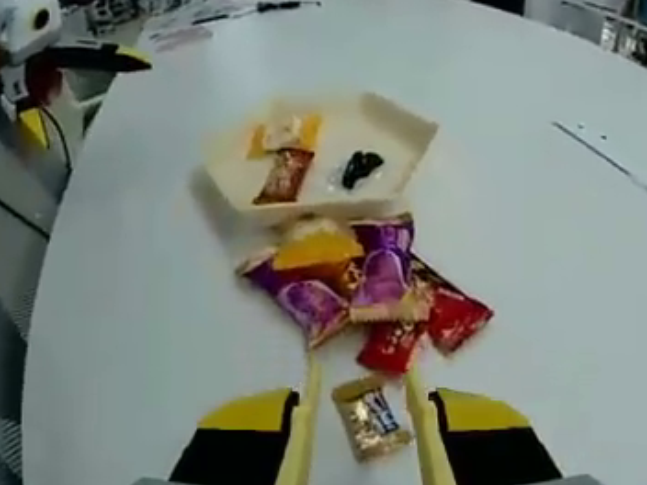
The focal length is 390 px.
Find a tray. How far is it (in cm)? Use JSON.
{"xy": [366, 122], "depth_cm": 40.7}
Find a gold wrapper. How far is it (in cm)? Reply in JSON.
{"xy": [375, 430], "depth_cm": 17.4}
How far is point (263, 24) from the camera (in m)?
0.904
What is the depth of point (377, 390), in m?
0.191
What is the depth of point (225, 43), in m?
0.767
